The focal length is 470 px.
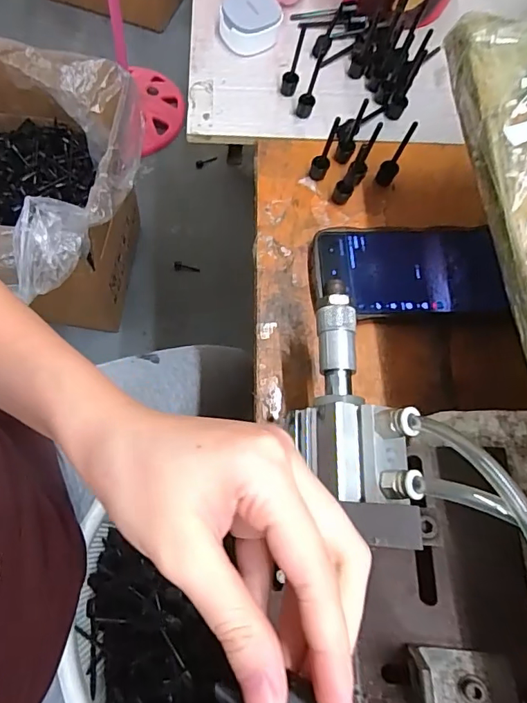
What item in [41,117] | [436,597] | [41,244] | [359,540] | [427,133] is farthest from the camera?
[41,117]

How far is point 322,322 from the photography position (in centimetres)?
30.8

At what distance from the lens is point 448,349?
0.390 m

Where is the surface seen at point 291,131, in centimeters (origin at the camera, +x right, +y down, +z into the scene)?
(1.7, -20.1, 44.1)

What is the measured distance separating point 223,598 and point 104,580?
1.277 ft

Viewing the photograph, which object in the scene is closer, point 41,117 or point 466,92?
point 466,92

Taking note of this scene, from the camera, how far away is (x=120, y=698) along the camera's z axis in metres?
0.447

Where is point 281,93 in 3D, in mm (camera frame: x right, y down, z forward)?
(9, -242, 451)

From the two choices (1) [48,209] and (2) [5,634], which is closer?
(2) [5,634]

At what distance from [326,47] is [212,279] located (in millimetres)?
739

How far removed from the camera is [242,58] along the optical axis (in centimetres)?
45.7

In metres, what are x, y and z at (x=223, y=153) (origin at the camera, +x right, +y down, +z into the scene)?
(-0.129, -0.529, 1.262)

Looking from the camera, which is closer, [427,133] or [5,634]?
[5,634]

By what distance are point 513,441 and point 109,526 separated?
1.263 feet

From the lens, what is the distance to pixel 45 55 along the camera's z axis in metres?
0.738

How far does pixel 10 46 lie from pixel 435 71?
681 mm

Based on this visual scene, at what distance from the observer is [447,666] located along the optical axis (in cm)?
27.4

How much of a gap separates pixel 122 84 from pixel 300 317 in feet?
2.076

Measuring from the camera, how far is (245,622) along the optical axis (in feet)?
0.506

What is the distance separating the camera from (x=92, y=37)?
4.587 feet

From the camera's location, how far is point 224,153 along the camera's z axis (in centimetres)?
126.3

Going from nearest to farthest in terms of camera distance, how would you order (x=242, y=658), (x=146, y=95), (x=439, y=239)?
(x=242, y=658) → (x=439, y=239) → (x=146, y=95)

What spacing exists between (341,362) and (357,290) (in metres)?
0.102
